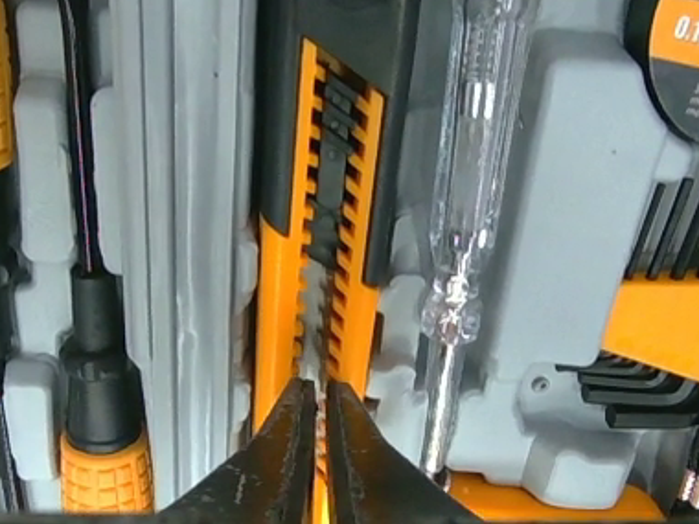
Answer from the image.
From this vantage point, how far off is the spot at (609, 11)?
Somewhere near 13.9 cm.
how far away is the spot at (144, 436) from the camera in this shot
The camera is 16.4 cm from the spot at (144, 436).
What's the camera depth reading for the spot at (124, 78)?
Roughly 12.4 cm from the viewpoint.
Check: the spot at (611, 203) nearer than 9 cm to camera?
no
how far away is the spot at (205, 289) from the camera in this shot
Somewhere near 14.0 cm.
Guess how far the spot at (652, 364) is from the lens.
Depth: 16.3 cm.
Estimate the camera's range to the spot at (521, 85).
Depth: 12.9 cm.
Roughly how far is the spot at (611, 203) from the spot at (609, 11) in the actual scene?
roughly 3.5 cm
